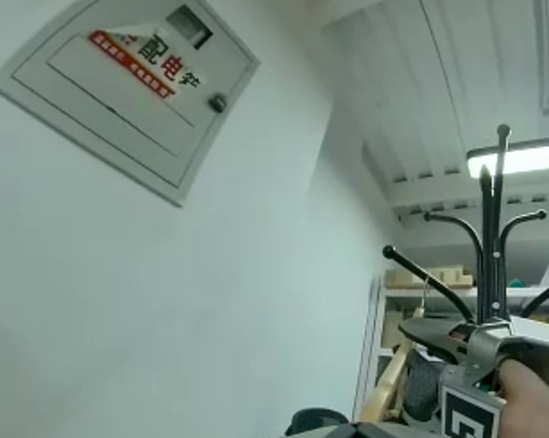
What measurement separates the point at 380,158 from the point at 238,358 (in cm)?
198.3

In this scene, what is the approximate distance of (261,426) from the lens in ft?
2.281

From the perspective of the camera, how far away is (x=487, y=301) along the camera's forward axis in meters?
0.337

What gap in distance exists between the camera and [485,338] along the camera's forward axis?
0.163 meters

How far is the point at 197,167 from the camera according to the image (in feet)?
2.368

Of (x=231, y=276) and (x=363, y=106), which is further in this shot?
(x=363, y=106)

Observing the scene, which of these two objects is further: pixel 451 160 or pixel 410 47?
pixel 451 160

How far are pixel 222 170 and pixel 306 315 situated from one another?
0.770 metres

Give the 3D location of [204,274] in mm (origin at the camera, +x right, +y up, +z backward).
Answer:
(-177, -133, -687)

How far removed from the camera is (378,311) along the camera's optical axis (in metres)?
1.698

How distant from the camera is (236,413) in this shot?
0.650m

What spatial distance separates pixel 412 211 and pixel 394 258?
8.153 ft

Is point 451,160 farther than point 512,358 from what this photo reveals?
Yes

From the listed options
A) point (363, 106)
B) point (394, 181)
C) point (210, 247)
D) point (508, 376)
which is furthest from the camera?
point (394, 181)

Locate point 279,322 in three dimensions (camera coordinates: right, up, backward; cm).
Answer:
(0.7, -32.9, -83.7)

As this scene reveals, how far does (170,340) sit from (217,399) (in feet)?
0.685

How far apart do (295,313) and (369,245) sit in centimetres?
96.9

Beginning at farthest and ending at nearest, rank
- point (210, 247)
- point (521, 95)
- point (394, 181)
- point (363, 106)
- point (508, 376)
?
point (394, 181) → point (363, 106) → point (521, 95) → point (210, 247) → point (508, 376)

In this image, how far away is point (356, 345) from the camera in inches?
60.94

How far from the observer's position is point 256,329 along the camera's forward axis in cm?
76.6

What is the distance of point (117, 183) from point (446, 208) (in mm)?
2671

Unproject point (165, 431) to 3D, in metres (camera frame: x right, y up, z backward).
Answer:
(-0.282, -0.455, -0.507)

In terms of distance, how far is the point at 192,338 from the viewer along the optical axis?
0.623 metres
